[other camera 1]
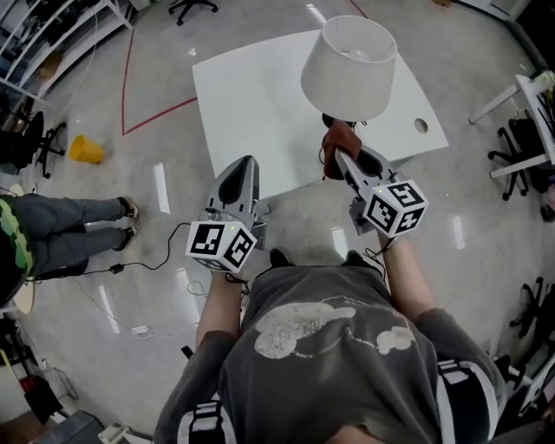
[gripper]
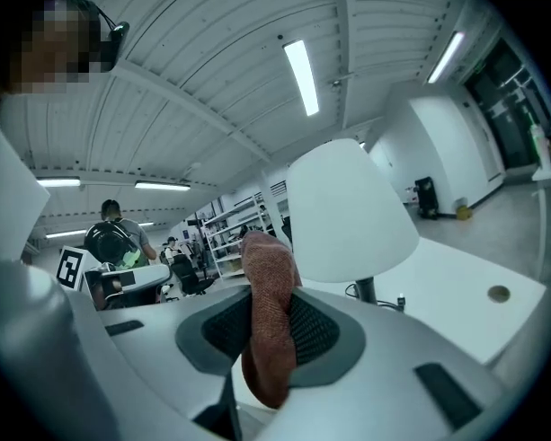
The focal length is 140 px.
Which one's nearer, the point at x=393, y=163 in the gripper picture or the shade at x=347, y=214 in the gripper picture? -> Looks like the shade at x=347, y=214 in the gripper picture.
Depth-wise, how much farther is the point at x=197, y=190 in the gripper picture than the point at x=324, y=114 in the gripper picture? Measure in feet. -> by 4.5ft
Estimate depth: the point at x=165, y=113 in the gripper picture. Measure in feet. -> Estimated at 4.0ft.
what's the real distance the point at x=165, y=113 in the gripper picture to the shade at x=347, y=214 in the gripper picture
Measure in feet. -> It's about 7.7ft.
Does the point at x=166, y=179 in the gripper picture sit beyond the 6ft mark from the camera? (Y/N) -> Y
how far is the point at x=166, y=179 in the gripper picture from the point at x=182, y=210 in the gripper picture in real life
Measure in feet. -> 6.8ft
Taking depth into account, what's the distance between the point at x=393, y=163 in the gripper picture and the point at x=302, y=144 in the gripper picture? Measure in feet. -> Around 8.5ft.
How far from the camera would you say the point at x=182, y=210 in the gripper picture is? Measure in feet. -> Approximately 14.2ft.
